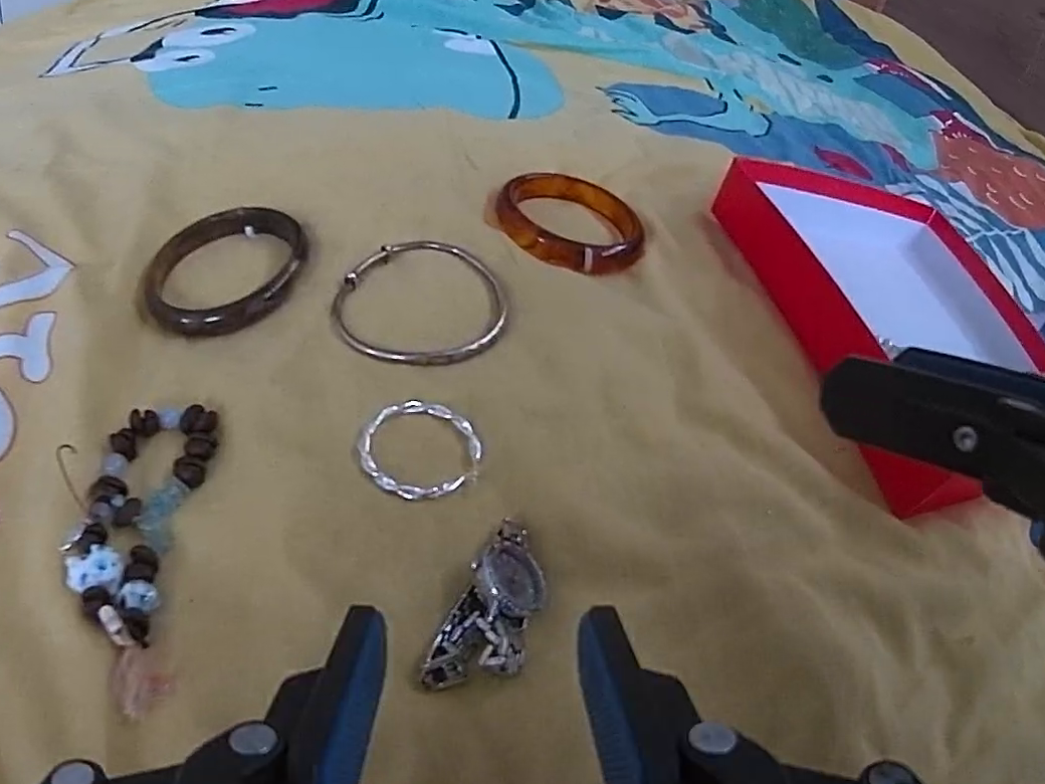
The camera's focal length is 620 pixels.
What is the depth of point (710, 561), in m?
0.184
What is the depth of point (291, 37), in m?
0.428
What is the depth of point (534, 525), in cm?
18.5
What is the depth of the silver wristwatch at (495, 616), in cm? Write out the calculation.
Physical span: about 2.0 cm
Opposite edges: (459, 599), (524, 631)
Span in pixels = sqrt((524 - 459)^2 + (631 - 599)^2) = 72 px
Depth = focal length * physical span / span in pixels = 620 * 2.0 / 72 = 17.2 cm
